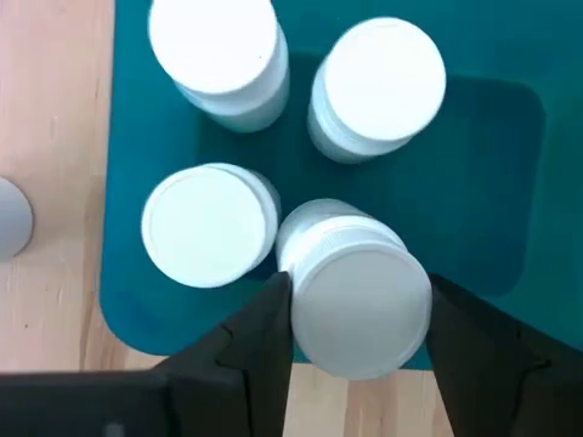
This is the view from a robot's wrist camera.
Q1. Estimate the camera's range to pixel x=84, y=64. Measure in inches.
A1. ~7.2 in

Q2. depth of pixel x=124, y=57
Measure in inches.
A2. ~4.7 in

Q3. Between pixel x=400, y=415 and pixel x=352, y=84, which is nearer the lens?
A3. pixel x=352, y=84

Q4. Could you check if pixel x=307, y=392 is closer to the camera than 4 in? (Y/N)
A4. N

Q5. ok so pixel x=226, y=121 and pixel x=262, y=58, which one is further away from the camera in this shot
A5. pixel x=226, y=121

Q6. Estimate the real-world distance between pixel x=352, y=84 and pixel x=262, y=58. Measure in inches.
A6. ~1.1 in

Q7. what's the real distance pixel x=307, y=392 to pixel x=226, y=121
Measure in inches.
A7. ~5.4 in

